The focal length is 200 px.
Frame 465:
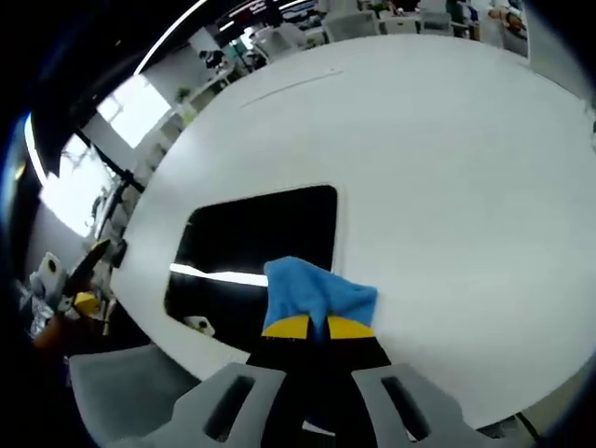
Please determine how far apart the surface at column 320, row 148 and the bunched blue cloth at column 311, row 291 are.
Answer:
172 millimetres
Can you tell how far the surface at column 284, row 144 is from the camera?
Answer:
257 millimetres
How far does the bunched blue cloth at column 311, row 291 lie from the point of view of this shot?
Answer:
110 millimetres
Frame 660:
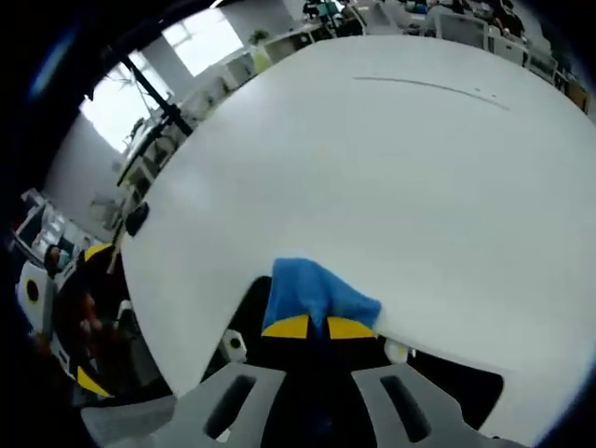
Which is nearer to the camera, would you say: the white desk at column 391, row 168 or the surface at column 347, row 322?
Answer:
The surface at column 347, row 322
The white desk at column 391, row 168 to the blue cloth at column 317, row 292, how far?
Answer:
135 millimetres
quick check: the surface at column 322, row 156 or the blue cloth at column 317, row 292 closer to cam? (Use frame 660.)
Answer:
The blue cloth at column 317, row 292
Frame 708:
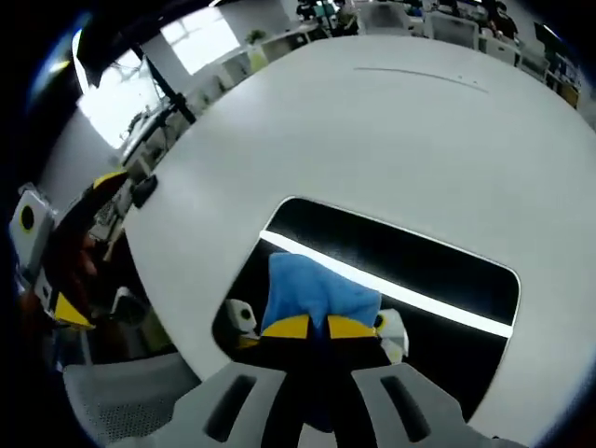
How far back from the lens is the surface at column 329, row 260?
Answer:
148 millimetres
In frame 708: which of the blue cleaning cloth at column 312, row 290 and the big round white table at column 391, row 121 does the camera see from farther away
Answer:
The big round white table
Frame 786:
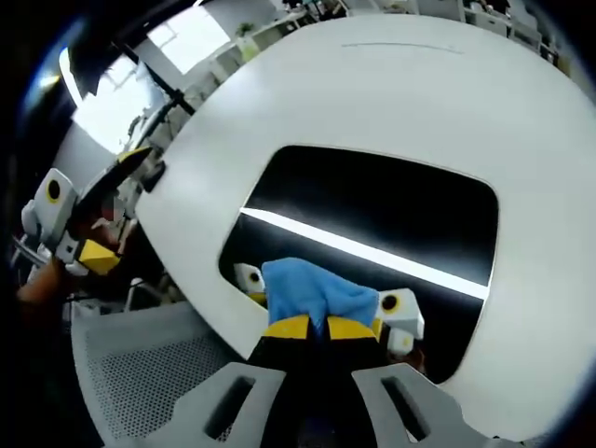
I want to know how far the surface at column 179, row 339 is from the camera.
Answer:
155 millimetres
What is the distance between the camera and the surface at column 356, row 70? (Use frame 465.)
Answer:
328 millimetres
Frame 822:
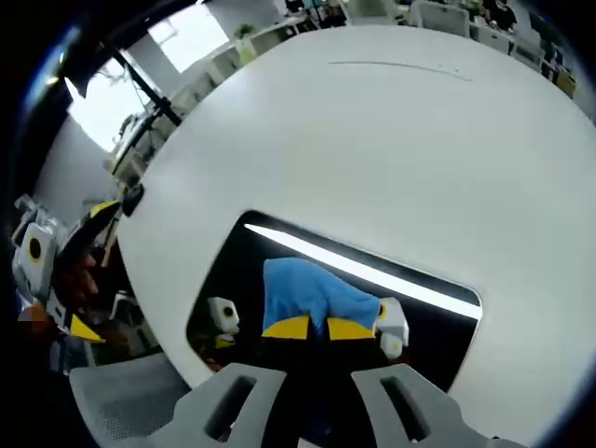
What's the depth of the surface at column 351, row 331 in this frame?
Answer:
88 millimetres
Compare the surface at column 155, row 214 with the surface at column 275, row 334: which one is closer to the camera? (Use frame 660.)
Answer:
The surface at column 275, row 334
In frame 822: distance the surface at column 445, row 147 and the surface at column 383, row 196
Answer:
95 millimetres
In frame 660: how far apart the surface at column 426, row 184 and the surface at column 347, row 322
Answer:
134 millimetres
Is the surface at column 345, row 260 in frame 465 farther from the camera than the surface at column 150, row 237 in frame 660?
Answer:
No
